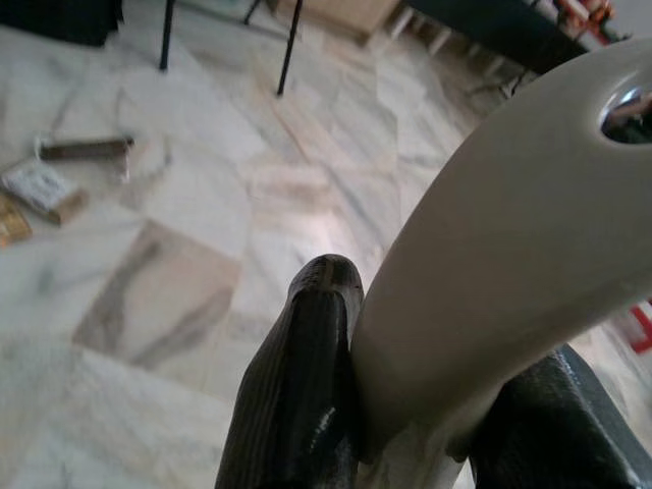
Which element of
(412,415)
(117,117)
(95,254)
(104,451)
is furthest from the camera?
(117,117)

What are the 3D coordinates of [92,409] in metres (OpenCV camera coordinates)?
(-0.385, 0.283, 0.680)

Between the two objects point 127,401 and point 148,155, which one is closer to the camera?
point 127,401

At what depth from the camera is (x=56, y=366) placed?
0.688 m

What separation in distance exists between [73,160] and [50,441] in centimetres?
55.8

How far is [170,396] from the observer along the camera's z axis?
0.756 m

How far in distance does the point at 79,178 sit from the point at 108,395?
18.07 inches

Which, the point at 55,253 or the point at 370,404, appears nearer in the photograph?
the point at 370,404

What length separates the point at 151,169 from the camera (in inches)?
38.91

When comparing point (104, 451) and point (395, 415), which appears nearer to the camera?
point (395, 415)

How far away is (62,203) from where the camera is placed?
0.796m

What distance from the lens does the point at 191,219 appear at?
97.2cm

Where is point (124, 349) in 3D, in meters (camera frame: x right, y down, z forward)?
(-0.369, 0.206, 0.757)

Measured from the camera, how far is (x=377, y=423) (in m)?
0.061

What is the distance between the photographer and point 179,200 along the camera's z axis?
986mm

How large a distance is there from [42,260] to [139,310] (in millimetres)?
195

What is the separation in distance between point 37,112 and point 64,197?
25.6 cm

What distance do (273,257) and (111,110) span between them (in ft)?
1.787

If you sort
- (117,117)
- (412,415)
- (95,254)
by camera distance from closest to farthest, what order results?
(412,415)
(95,254)
(117,117)

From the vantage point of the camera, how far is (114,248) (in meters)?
0.841

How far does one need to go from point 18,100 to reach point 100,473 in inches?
30.83

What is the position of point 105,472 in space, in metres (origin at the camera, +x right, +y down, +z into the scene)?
(-0.344, 0.368, 0.645)

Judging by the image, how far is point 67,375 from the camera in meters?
0.688
